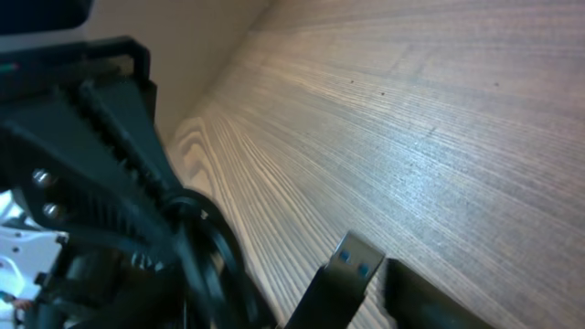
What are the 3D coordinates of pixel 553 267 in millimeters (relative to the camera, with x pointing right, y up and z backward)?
(156, -61, -174)

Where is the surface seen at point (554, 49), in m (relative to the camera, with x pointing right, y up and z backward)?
(0.211, 0.091, -0.234)

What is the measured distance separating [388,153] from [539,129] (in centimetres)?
12.0

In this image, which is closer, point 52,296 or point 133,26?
point 52,296

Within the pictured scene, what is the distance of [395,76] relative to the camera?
0.345m

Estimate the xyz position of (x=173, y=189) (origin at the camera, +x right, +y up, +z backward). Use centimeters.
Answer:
(-4.4, -1.0, -11.1)

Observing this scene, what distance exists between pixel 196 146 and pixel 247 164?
261mm

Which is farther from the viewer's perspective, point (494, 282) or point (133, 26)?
point (133, 26)

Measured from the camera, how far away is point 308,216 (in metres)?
0.332

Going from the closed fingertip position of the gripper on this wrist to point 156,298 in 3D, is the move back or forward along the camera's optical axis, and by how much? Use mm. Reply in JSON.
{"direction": "back", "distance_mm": 24}

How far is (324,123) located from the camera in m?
0.393

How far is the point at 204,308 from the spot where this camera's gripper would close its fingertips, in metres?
0.027

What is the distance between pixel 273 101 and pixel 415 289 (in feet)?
1.568

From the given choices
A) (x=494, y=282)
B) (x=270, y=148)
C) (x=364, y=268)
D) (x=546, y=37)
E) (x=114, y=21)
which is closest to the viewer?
(x=364, y=268)

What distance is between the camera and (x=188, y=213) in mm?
108

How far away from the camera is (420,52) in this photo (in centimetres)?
33.5

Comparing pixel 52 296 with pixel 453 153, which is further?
pixel 52 296

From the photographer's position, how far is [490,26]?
0.288m

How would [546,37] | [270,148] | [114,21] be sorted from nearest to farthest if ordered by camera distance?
1. [546,37]
2. [270,148]
3. [114,21]

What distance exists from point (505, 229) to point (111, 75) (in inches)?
9.71

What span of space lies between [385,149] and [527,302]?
0.167m

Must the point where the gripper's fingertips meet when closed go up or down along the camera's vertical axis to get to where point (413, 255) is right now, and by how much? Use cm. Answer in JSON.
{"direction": "down", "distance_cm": 3.7}

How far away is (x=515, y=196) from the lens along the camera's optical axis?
20.5cm

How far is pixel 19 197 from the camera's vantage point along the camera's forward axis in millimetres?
115

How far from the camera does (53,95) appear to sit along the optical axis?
0.341 ft

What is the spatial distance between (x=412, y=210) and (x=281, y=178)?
0.623 ft

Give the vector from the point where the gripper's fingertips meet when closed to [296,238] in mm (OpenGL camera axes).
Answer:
(8, -47, -234)
